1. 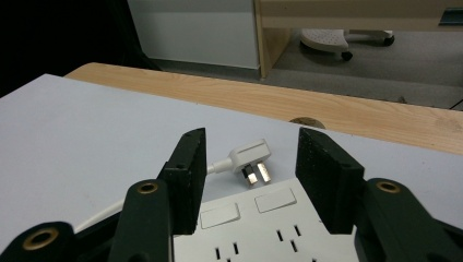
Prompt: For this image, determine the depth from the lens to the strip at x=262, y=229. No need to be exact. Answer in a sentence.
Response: The camera is separated from the strip at x=262, y=229 by 7 inches.

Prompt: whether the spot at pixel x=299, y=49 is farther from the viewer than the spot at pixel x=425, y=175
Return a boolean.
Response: True

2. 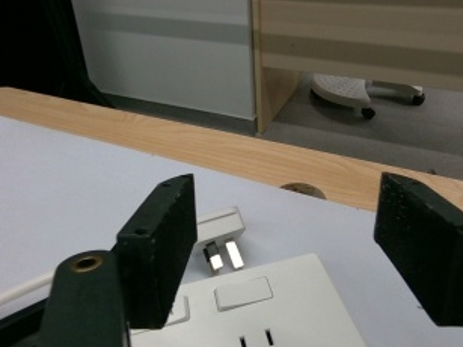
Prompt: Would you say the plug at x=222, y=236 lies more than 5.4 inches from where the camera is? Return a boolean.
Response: True

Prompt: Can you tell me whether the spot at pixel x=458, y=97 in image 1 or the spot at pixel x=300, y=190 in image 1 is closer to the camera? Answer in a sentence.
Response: From the camera's viewpoint, the closer of the spot at pixel x=458, y=97 in image 1 and the spot at pixel x=300, y=190 in image 1 is the spot at pixel x=300, y=190 in image 1.

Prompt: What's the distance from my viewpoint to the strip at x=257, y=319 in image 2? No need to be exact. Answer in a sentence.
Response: The range from the camera to the strip at x=257, y=319 in image 2 is 6 inches.

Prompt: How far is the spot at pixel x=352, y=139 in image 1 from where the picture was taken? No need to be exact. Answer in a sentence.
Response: Judging by eye, the spot at pixel x=352, y=139 in image 1 is 10 inches from the camera.

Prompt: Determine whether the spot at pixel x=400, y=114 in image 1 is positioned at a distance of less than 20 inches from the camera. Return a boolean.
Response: True

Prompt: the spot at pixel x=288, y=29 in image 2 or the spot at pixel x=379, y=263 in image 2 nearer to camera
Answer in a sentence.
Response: Weighing the spot at pixel x=288, y=29 in image 2 against the spot at pixel x=379, y=263 in image 2 for camera distance, the nearer is the spot at pixel x=379, y=263 in image 2.

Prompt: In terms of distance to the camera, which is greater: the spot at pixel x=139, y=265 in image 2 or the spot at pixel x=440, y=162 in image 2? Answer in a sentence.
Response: Comparing how far the spot at pixel x=139, y=265 in image 2 and the spot at pixel x=440, y=162 in image 2 are from the camera, the farther is the spot at pixel x=440, y=162 in image 2.

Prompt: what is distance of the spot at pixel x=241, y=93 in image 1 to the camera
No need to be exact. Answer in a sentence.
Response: The spot at pixel x=241, y=93 in image 1 appears at a camera distance of 15 inches.

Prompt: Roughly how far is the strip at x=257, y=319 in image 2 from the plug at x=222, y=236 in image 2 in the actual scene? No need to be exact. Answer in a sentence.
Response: A string stretched from the strip at x=257, y=319 in image 2 to the plug at x=222, y=236 in image 2 would measure 2 inches.

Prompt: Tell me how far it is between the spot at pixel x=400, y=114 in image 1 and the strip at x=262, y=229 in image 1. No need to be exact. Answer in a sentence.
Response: The segment joining the spot at pixel x=400, y=114 in image 1 and the strip at x=262, y=229 in image 1 has a length of 10 inches.

